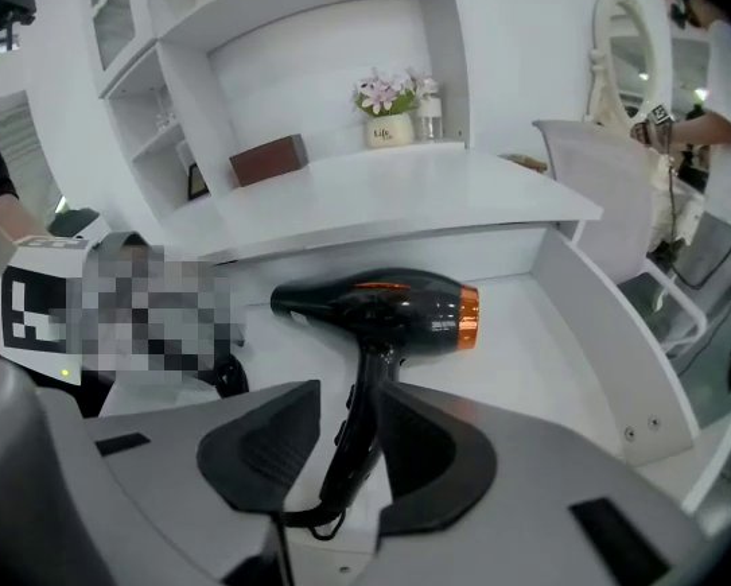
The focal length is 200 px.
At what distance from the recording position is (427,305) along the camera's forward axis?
16.0 cm

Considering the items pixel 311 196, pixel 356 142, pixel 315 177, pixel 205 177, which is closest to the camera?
pixel 311 196

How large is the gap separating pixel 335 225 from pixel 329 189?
0.144 meters

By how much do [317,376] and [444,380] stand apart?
13.4cm

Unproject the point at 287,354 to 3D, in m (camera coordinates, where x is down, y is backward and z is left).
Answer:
(0.078, -0.238, 0.096)

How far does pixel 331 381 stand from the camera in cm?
20.6

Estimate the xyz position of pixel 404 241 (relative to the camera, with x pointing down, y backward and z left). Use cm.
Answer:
(-6.0, -23.6, -4.7)

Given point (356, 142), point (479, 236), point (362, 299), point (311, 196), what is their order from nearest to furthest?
point (362, 299), point (479, 236), point (311, 196), point (356, 142)

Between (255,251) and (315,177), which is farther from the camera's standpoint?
(315,177)

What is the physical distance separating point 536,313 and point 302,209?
0.327 metres

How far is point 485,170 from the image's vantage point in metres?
0.269

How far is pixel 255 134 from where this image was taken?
0.537 metres

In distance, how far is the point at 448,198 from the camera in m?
0.197

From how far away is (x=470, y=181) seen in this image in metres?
0.233

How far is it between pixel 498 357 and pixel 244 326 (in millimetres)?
336

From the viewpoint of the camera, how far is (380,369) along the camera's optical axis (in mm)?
157

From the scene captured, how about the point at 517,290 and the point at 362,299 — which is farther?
the point at 517,290

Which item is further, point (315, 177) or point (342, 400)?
point (315, 177)

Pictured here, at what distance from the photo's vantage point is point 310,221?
200 mm

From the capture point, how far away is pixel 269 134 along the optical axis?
54.4 centimetres

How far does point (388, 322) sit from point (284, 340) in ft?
0.513

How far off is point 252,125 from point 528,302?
0.892 meters

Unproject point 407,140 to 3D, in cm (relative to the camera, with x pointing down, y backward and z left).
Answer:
(-38.9, -44.5, -11.4)
